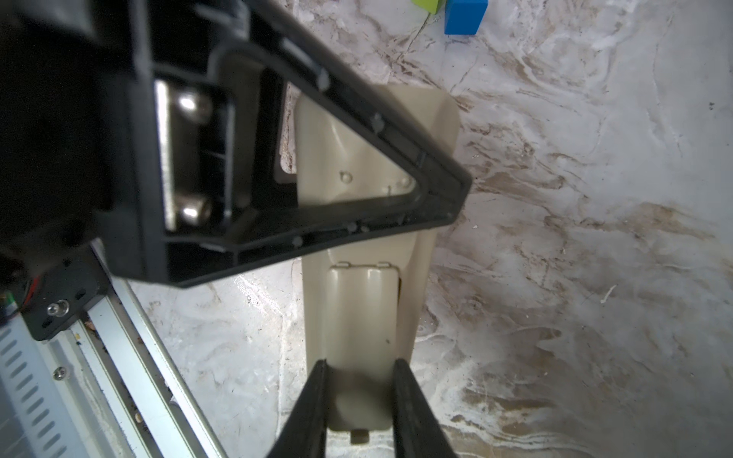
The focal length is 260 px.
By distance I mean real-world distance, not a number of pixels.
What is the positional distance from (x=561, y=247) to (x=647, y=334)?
0.083 metres

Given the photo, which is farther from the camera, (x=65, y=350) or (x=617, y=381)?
(x=65, y=350)

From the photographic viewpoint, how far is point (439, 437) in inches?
2.41

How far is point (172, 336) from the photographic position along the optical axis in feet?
0.731

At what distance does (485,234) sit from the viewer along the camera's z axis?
21.7cm

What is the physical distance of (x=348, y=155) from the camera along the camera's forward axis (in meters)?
0.070

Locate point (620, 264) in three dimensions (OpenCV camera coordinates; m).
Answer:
(0.208, 0.029, 0.205)

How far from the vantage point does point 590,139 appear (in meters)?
0.223

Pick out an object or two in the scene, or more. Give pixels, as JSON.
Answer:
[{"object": "remote control", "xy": [368, 317]}]

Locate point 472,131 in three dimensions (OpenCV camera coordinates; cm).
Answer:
(10.0, -7.9, 23.2)

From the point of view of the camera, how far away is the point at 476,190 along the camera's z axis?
0.223m

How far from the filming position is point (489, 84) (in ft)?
0.780

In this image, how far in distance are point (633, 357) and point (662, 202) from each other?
119mm

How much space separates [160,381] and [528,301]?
31.5cm

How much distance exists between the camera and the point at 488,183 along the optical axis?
22.3cm

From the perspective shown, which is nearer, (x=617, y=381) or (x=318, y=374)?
(x=318, y=374)

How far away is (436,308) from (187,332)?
0.213 meters

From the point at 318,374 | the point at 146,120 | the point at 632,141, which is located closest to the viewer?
the point at 146,120
